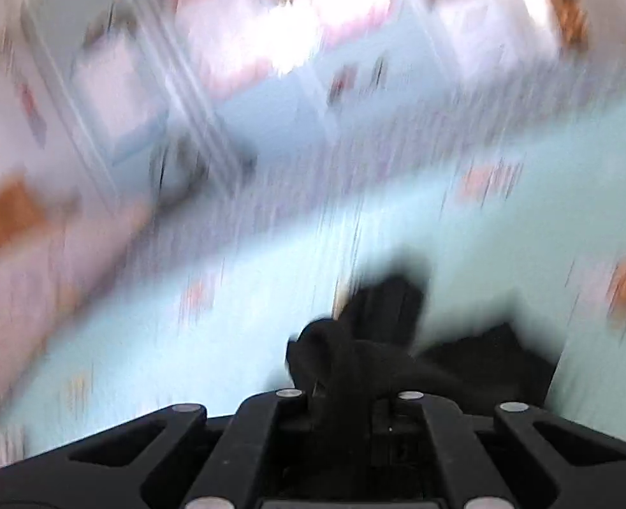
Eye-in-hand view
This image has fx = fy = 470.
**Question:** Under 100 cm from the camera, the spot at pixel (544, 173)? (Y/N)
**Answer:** Y.

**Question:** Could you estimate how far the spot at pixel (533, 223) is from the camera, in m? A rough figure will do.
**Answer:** 0.60 m.

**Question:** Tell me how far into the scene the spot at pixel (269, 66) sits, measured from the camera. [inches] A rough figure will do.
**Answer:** 96 in.

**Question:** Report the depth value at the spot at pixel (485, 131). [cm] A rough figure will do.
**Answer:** 104 cm.

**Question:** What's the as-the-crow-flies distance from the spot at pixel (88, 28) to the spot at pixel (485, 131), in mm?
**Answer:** 2446 mm.

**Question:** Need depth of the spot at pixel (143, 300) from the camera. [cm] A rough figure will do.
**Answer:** 114 cm.

